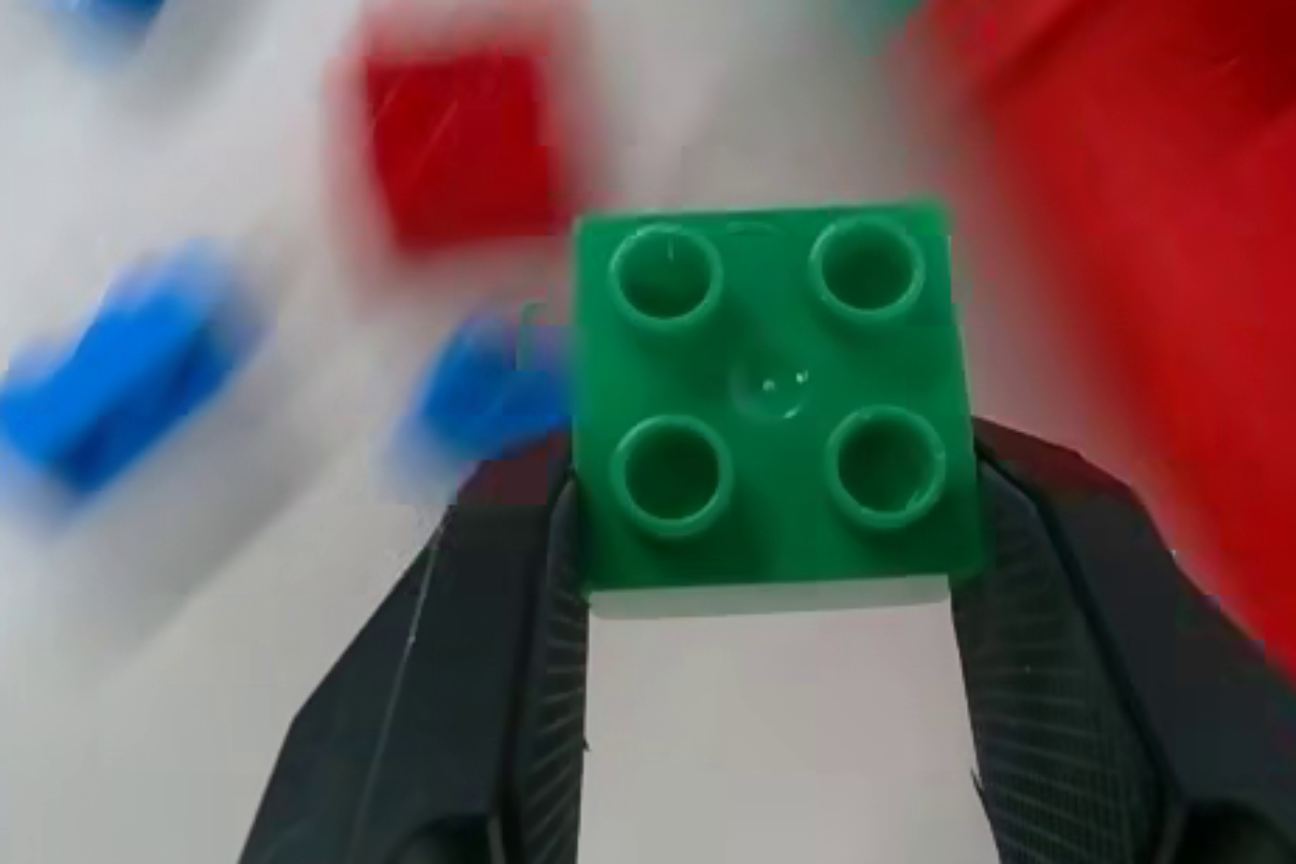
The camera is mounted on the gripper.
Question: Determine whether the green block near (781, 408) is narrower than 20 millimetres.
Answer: no

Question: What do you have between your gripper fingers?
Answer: A green toy block with four studs

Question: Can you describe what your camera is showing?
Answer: Two black gripper fingers hold a green toy block with four hollow studs above a pale surface, with blurry red and blue objects around it.

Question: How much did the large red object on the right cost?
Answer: Can't tell from the photo

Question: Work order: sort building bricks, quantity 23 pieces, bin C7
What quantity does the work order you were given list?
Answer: 23 pieces

